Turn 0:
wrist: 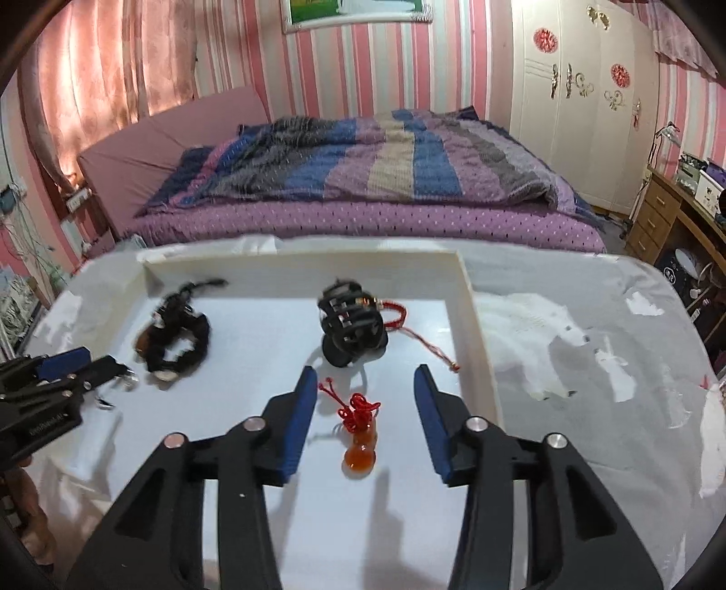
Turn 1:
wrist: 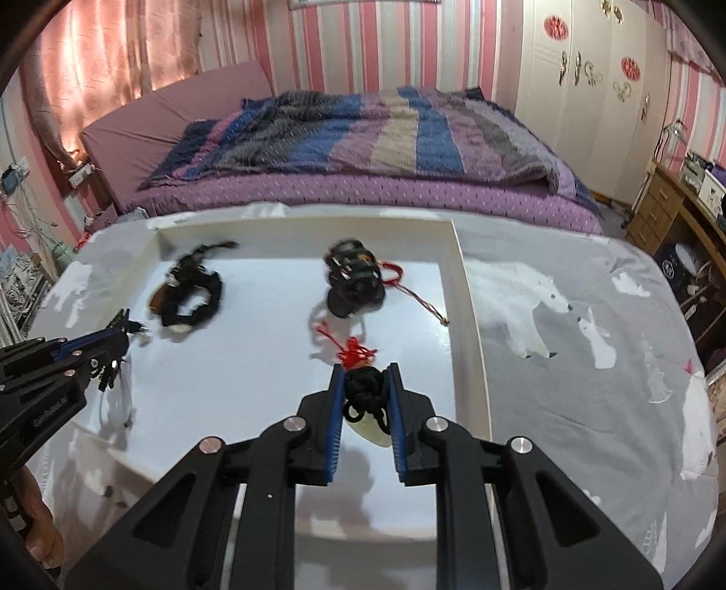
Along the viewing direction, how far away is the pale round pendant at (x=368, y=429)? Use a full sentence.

The pale round pendant at (x=368, y=429) lies at roughly 11.9 cm from the camera.

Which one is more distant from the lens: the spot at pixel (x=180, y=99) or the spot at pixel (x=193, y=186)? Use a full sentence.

Of the spot at pixel (x=180, y=99) and the spot at pixel (x=193, y=186), the more distant from the viewpoint is the spot at pixel (x=180, y=99).

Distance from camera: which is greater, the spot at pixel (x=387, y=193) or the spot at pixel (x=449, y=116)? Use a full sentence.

In this photo, of the spot at pixel (x=387, y=193) and the spot at pixel (x=449, y=116), the more distant one is the spot at pixel (x=449, y=116).

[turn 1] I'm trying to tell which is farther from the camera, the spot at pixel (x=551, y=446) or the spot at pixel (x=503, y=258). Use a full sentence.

Between the spot at pixel (x=551, y=446) and the spot at pixel (x=503, y=258), the more distant from the lens is the spot at pixel (x=503, y=258).

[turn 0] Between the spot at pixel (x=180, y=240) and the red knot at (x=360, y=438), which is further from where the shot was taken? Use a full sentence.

Checking the red knot at (x=360, y=438) against the spot at pixel (x=180, y=240), the farther from the camera turns out to be the spot at pixel (x=180, y=240).

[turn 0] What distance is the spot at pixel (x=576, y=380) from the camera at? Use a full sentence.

From the lens, the spot at pixel (x=576, y=380) is about 16.0 cm away.

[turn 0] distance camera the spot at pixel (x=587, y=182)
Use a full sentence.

The depth of the spot at pixel (x=587, y=182) is 169.2 cm.

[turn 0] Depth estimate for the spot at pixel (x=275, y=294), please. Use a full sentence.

The camera sees the spot at pixel (x=275, y=294) at a depth of 24.0 cm.

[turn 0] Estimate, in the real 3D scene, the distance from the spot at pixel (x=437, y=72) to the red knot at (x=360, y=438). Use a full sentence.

A string stretched from the spot at pixel (x=437, y=72) to the red knot at (x=360, y=438) would measure 276.8 cm.

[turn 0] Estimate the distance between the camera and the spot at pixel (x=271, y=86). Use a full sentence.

The distance from the camera to the spot at pixel (x=271, y=86) is 206.7 cm.

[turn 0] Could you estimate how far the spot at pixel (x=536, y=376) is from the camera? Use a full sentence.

The photo places the spot at pixel (x=536, y=376) at a depth of 16.9 cm.

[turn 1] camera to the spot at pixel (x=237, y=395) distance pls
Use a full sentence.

Along the camera's viewing axis, the spot at pixel (x=237, y=395) is 17.5 cm out.

